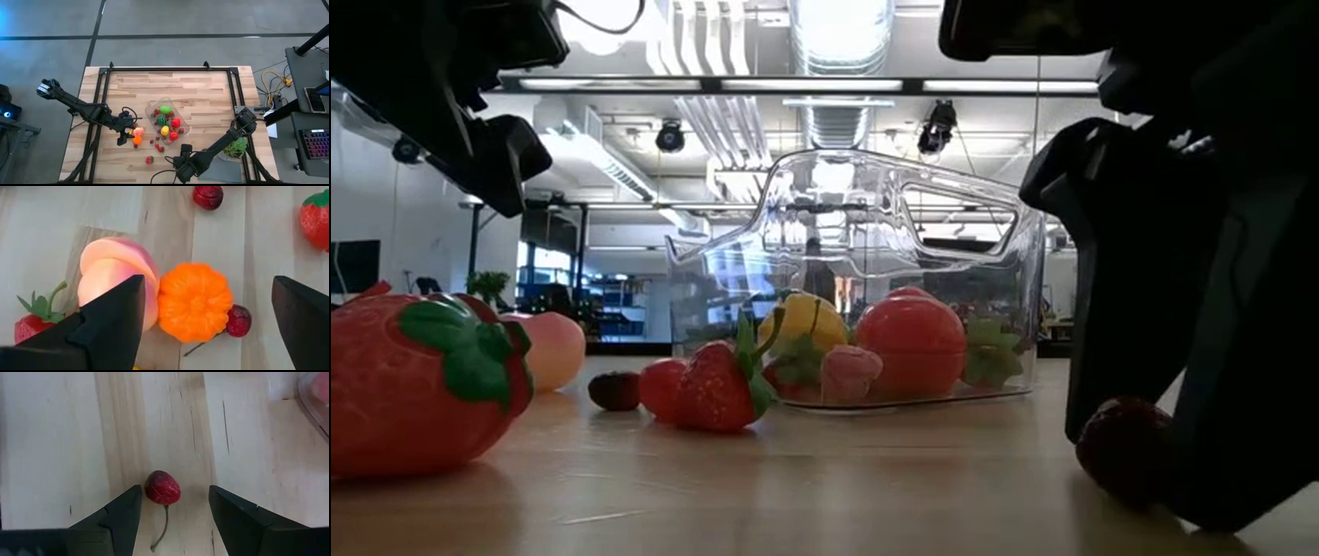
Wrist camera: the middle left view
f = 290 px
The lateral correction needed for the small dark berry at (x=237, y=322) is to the right.
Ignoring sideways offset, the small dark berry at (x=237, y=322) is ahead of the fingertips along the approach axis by 0.07 m.
